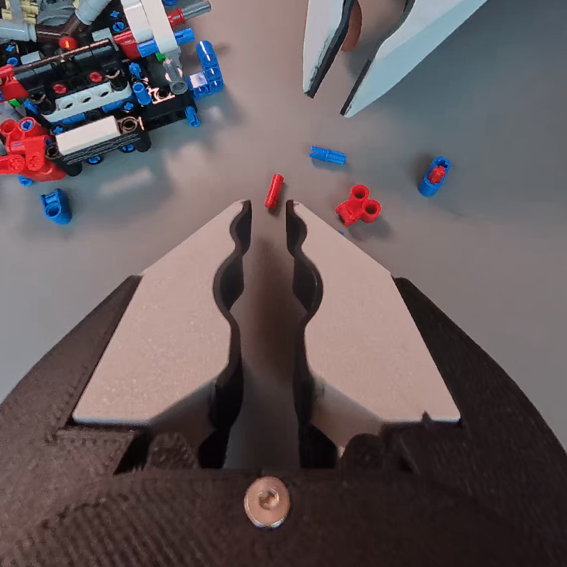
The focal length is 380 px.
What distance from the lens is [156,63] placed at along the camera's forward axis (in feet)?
0.577

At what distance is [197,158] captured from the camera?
16.8 centimetres

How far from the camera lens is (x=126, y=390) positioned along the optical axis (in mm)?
70

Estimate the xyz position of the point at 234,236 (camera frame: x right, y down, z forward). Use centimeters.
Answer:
(-1.5, -1.4, 10.9)

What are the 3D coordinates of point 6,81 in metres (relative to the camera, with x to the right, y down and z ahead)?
(-0.118, -0.086, 0.148)

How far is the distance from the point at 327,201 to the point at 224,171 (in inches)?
1.90

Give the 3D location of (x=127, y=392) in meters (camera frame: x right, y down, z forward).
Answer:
(-0.028, 0.019, 0.070)

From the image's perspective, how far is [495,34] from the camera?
6.93 inches

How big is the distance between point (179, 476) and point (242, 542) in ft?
0.038

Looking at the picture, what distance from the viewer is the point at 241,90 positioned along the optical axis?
0.175m

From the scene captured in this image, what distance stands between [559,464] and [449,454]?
0.016m

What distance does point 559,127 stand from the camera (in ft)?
0.541

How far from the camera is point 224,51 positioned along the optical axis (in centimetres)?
18.0

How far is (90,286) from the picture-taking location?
15.7 centimetres

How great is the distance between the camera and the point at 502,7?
17.9 cm
